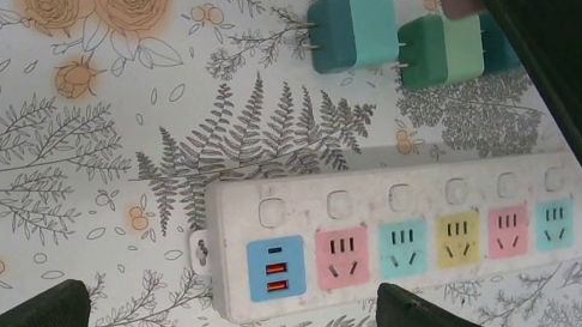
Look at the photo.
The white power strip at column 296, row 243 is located 4.8 in from the end effector's fingertips.
